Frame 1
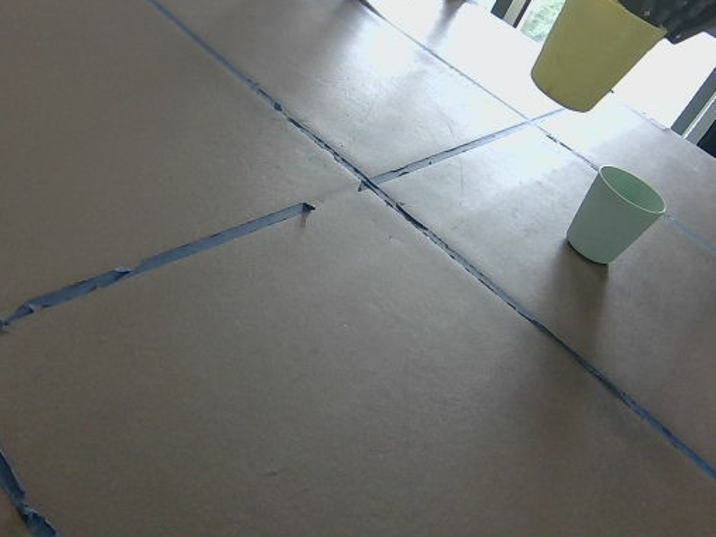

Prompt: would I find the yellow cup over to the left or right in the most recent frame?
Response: right

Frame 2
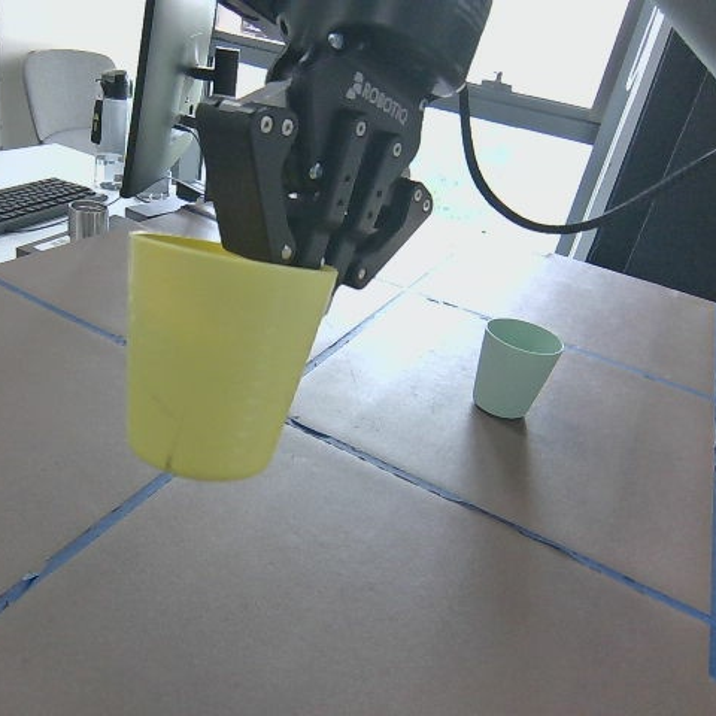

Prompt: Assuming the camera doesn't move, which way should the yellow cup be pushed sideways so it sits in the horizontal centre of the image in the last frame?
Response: right

